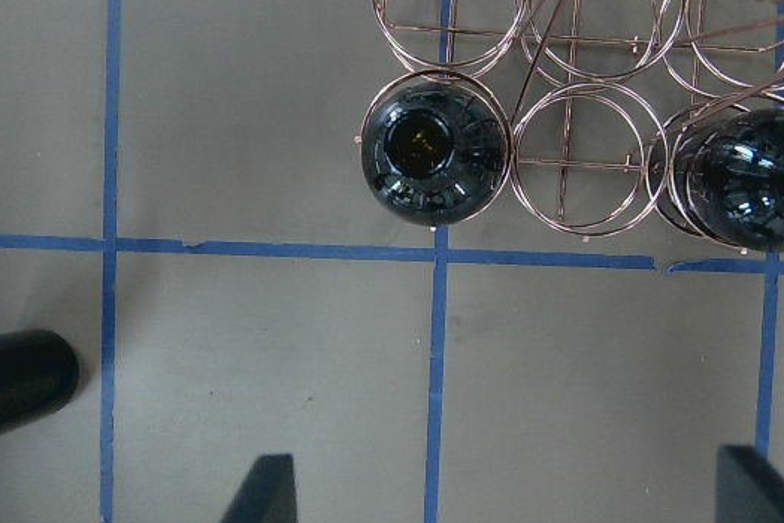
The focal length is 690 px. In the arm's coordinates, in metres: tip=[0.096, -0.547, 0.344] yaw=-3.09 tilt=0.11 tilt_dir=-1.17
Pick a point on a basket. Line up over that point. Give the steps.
Basket: pixel (596, 47)
Where the gripper would land: (487, 294)
Gap right in the picture ≈ 0.080 m
Gap up in the picture ≈ 0.176 m
Picture right, in the arm's axes = (cos(yaw), sin(yaw)) = (cos(-3.09), sin(-3.09)) = (-0.999, -0.052)
Picture up, in the arm's axes = (-sin(yaw), cos(yaw)) = (0.052, -0.999)
Move = gap right · picture right + gap up · picture up = 0.080 · (-0.999, -0.052) + 0.176 · (0.052, -0.999) = (-0.071, -0.180) m
Target = tip + move = (0.096, -0.547) + (-0.071, -0.180) = (0.025, -0.727) m
Length of the move = √((-0.071)² + (-0.180)²) = 0.193 m
Lined up before the move (within 0.02 m)? 0.193 ≥ 0.02, so no
